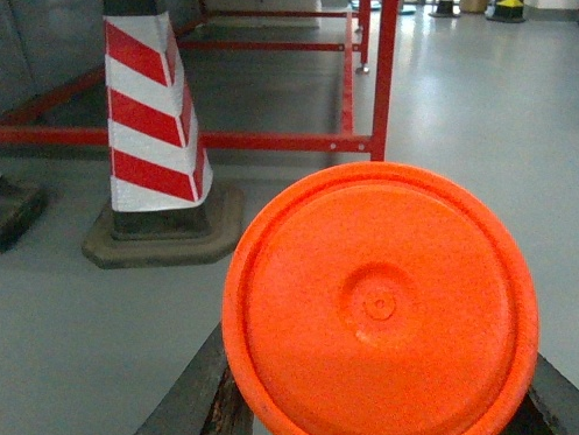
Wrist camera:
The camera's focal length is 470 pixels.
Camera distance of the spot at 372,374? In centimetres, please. 6.6 centimetres
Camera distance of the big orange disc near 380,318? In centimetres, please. 6.8 centimetres
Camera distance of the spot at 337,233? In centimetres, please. 6.9 centimetres
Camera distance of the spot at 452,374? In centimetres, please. 6.4 centimetres
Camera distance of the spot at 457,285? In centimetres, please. 6.6 centimetres
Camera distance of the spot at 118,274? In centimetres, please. 105.2 centimetres
